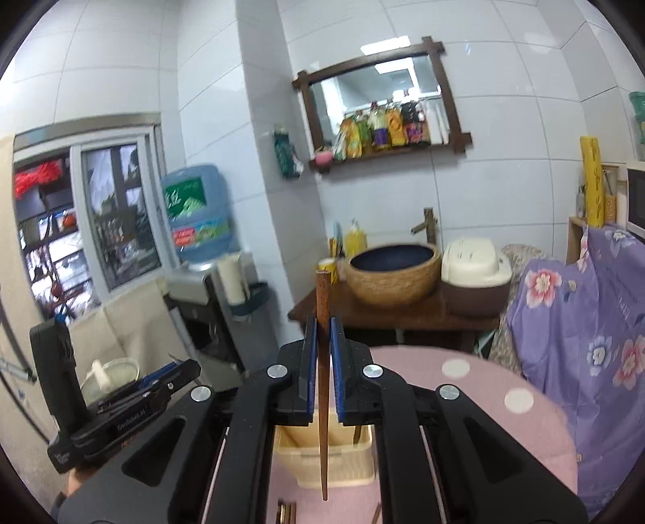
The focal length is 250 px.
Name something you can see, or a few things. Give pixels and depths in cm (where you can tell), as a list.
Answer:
- cream utensil basket (300, 458): 25.2 cm
- brown wooden chopstick (323, 387)
- pink polka-dot table (504, 403): 33.9 cm

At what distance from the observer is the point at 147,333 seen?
2.822 feet

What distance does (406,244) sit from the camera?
1051 millimetres

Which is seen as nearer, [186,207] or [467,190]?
[186,207]

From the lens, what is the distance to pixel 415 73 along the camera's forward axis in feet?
2.724

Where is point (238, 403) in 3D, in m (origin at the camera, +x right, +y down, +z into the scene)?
(-0.026, 0.044, 0.063)

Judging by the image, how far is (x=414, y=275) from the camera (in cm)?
76.6

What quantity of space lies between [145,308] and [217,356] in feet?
1.310

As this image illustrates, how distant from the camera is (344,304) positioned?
95.9 cm

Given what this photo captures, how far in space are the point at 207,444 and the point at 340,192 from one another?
122.2cm

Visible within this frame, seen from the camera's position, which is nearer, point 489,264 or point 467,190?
point 489,264

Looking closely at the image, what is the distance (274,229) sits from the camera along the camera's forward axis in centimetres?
95.4

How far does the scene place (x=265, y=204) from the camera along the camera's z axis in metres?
0.931

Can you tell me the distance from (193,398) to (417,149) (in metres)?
1.057

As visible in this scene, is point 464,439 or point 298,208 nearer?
point 464,439

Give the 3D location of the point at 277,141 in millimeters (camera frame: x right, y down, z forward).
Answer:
(-193, -496, 942)

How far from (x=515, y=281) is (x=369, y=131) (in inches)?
33.10

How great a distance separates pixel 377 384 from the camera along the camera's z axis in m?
0.074
